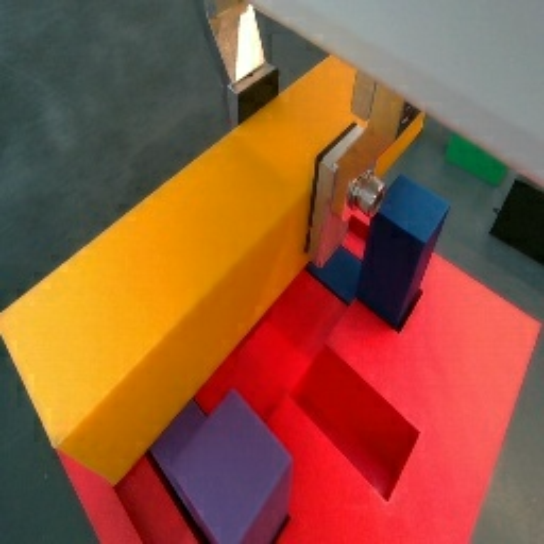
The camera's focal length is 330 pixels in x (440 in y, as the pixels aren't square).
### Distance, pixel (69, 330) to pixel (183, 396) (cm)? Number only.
4.0

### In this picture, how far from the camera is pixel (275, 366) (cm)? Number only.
20.1

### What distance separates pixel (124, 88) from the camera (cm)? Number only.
33.2

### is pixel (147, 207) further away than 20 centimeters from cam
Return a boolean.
false

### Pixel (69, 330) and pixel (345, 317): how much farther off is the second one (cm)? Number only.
11.8

